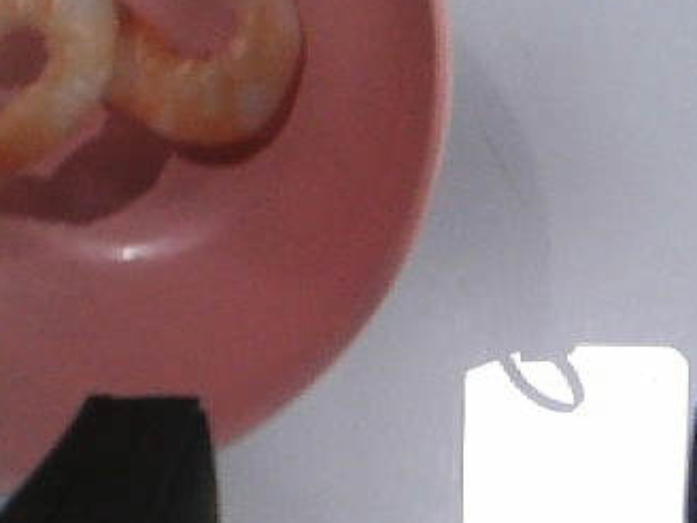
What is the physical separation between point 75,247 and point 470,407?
0.092m

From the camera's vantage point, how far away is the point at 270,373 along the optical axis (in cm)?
17.9

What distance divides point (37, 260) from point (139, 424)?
0.406 ft

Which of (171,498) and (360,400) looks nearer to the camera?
(171,498)

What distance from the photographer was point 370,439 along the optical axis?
237 mm

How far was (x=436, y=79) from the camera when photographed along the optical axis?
0.167 metres

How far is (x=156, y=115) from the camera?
216 mm

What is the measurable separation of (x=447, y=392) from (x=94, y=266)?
0.264 feet

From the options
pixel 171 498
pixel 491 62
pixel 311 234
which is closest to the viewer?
pixel 171 498

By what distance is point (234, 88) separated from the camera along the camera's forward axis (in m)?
0.214

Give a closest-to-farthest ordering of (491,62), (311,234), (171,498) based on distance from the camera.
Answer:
(171,498), (311,234), (491,62)

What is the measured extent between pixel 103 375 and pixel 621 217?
11.4cm

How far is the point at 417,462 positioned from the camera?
23.7 cm

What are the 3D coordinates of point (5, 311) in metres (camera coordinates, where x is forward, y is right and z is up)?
(0.213, -0.067, -0.009)

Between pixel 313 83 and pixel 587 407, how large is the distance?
94 millimetres

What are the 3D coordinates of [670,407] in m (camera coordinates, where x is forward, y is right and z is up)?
(0.234, 0.072, -0.033)

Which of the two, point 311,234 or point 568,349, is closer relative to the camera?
point 311,234

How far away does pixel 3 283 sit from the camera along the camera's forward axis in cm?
21.7

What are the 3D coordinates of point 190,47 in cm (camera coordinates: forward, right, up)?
(21.8, -3.3, 4.4)

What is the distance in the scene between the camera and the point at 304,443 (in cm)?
23.7

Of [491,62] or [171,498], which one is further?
[491,62]

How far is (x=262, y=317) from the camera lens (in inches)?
7.72

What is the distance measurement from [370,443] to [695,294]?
0.080 meters
